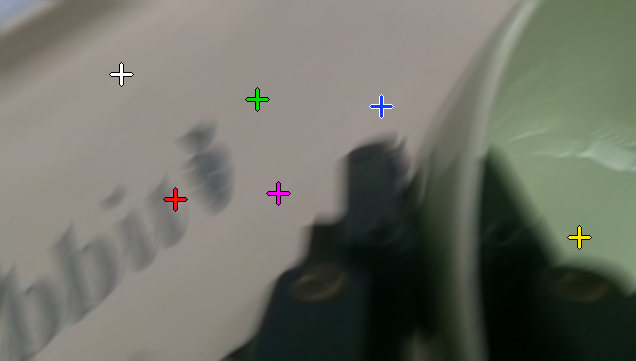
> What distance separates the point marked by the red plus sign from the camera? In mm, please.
135
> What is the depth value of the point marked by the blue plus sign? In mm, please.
150
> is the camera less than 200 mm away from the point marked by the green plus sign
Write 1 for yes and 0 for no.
1
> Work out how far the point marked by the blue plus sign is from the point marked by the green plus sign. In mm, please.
32
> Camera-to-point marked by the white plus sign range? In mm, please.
138
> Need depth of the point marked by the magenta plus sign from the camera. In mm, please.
140
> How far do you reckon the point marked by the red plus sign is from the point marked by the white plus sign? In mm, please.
32
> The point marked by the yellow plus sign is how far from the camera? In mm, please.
137
